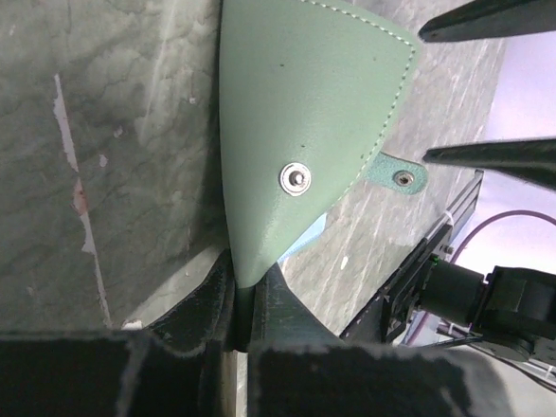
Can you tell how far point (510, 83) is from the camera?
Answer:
Roughly 0.601 m.
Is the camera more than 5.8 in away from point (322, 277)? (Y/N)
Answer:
Y
